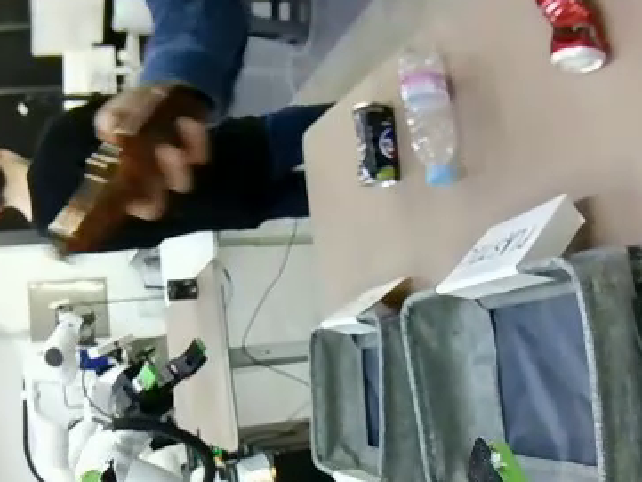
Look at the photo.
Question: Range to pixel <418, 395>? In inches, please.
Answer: Roughly 27in.

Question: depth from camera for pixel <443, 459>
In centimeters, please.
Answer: Roughly 68cm.

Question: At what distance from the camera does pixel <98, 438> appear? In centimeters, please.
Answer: Roughly 92cm.

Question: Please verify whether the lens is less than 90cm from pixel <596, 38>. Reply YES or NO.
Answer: YES.

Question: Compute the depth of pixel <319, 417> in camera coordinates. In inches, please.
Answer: Roughly 39in.

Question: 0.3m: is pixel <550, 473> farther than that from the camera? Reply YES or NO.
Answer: YES.

